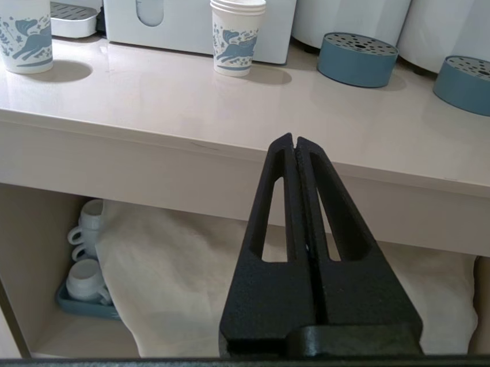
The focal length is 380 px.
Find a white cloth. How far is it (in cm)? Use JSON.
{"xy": [168, 249], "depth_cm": 67.8}
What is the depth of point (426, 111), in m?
0.525
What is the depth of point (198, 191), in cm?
41.6
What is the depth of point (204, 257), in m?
0.677
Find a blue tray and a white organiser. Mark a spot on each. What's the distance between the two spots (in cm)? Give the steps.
Blue tray: at (73, 307), depth ≈ 71.7 cm
White organiser: at (181, 34), depth ≈ 56.5 cm
Difference across the image ≈ 52.8 cm
Depth difference = 71.7 - 56.5 = 15.2 cm
Distance = √(difference across the image² + depth difference²) = √(52.8² + 15.2²) = 54.9 cm
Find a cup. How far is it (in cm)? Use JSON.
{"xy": [15, 2], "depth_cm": 39.5}
